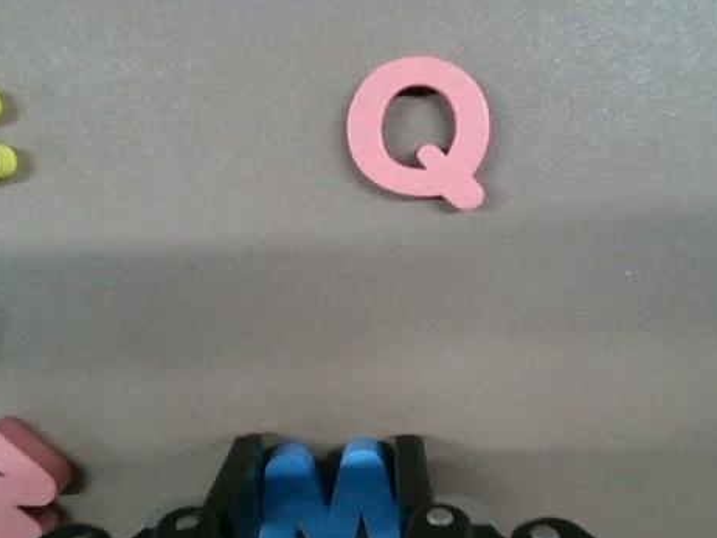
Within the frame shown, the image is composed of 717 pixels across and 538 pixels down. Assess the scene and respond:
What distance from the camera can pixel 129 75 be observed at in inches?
5.68

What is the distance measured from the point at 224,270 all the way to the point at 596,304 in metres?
0.092

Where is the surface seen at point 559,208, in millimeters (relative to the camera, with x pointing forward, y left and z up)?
(143, -48, 15)

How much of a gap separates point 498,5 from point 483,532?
115mm

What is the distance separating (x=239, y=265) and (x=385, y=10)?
71mm

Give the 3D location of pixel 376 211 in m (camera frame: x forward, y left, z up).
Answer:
(0.146, -0.004, 0.014)

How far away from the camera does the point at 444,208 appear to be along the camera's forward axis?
0.474ft

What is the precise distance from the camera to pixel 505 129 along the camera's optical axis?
0.141 metres

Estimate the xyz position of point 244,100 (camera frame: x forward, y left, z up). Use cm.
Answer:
(14.3, 2.7, 4.1)

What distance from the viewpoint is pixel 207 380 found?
15.5 centimetres

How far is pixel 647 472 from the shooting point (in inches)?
5.95

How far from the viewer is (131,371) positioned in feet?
0.513

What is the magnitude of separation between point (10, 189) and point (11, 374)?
0.048 m

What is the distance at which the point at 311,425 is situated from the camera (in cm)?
15.5

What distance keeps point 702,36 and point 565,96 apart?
34 mm

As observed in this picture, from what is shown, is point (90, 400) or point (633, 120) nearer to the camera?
point (633, 120)

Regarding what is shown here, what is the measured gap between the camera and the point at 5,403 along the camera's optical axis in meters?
0.161

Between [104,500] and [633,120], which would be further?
[104,500]

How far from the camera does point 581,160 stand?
0.140 m

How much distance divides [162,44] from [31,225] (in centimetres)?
5.7

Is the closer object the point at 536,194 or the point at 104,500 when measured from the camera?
the point at 536,194
